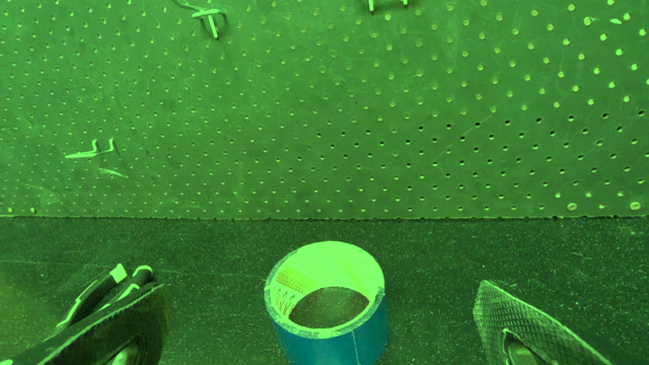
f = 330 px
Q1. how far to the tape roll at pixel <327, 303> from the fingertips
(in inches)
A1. 8.0 inches

